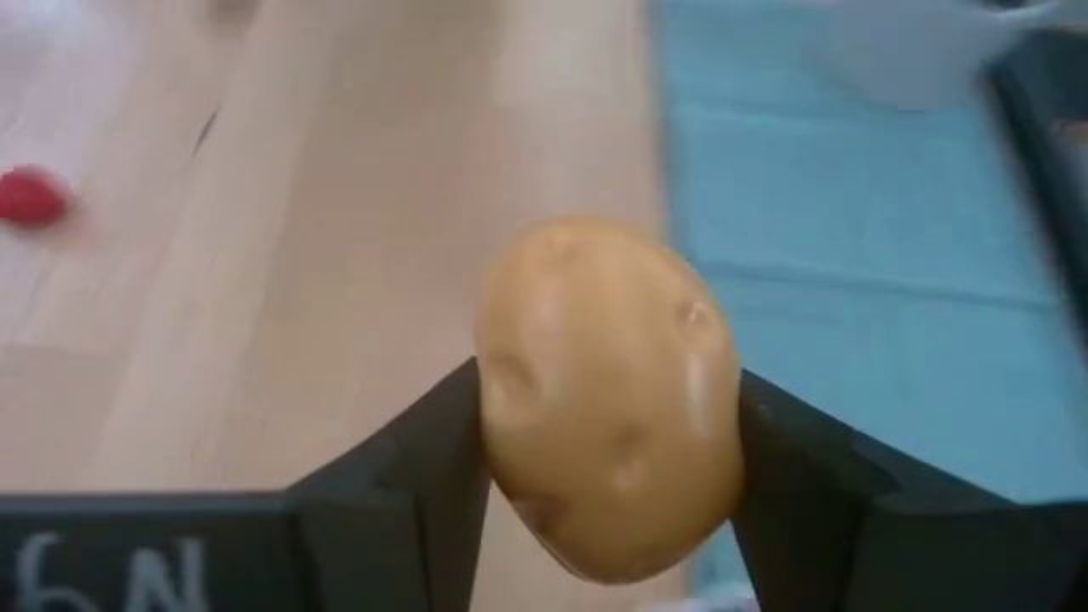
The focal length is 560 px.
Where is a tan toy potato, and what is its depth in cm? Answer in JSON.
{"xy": [609, 395], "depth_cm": 7.9}
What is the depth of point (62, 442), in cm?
21.6
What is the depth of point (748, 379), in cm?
9.3
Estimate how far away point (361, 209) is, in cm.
27.5
